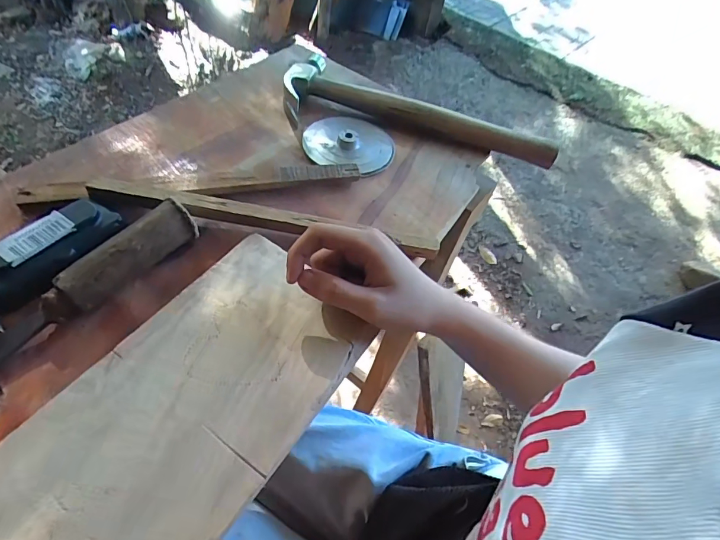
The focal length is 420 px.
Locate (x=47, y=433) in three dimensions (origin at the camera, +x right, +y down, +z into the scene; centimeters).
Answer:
(-18.1, 9.4, 23.2)

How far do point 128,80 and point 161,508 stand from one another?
2.303m

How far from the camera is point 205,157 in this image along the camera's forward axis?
0.418 meters

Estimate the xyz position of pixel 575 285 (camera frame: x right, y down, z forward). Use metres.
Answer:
(0.737, 0.052, 1.493)

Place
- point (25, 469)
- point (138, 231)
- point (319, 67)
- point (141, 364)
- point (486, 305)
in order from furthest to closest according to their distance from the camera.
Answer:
point (486, 305), point (319, 67), point (138, 231), point (141, 364), point (25, 469)

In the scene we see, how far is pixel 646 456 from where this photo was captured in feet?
0.647

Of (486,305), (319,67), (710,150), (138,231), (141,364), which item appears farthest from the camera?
(710,150)

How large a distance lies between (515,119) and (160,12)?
200.3 centimetres

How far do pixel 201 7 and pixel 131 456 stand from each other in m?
2.772

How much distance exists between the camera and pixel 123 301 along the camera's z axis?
304mm

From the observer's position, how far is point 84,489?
220mm

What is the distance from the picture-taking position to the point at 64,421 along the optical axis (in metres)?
0.237

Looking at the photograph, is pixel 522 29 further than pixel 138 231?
Yes

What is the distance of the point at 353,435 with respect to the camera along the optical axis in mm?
483

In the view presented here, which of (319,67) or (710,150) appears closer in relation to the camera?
(319,67)

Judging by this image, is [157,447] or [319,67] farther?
[319,67]

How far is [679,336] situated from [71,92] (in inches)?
97.10

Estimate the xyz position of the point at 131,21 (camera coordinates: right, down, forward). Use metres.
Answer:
(-1.225, -1.328, 2.179)

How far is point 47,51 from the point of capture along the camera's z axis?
2.128 metres

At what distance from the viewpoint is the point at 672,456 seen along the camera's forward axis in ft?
0.620

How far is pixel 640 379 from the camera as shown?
9.01 inches

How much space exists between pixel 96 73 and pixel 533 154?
2.305 m

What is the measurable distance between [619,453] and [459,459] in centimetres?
28.3
